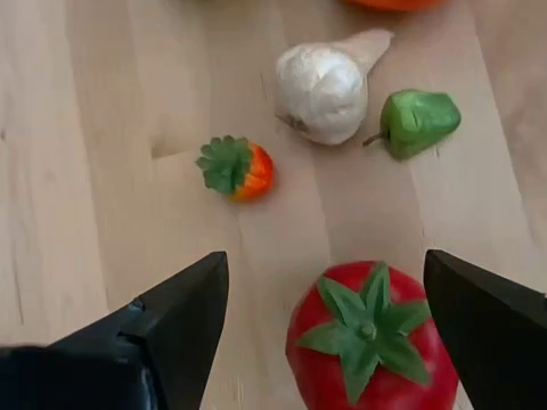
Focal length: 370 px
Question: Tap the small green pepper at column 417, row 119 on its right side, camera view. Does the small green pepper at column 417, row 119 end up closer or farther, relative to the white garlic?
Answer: Closer.

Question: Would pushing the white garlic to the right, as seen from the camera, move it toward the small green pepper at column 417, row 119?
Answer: Yes.

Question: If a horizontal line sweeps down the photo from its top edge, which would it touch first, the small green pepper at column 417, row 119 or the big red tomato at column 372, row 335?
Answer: The small green pepper.

